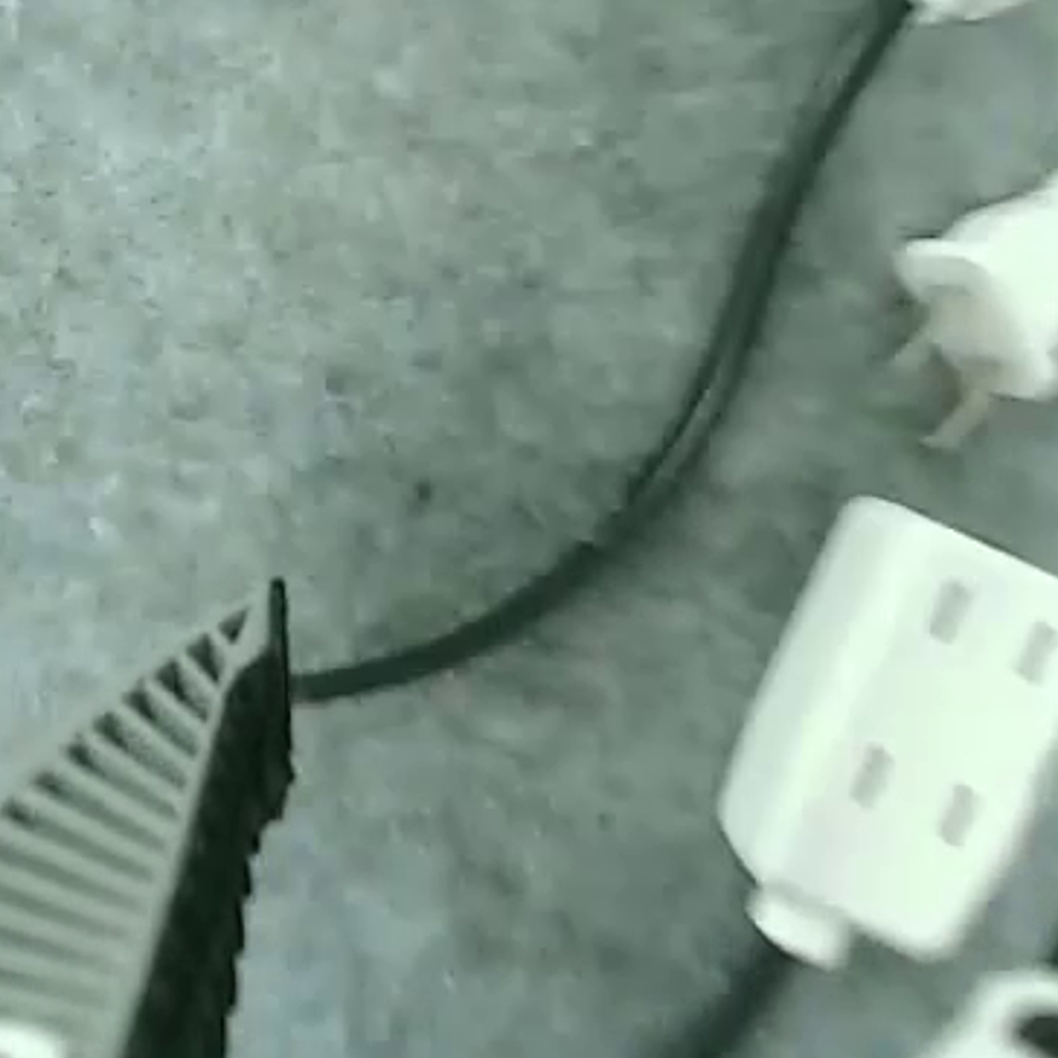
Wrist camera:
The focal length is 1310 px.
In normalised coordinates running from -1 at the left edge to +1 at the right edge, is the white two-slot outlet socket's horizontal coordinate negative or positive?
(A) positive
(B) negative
A
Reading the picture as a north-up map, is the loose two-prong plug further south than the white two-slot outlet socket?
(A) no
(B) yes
A
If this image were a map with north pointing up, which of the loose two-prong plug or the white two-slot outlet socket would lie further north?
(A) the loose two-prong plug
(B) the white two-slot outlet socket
A
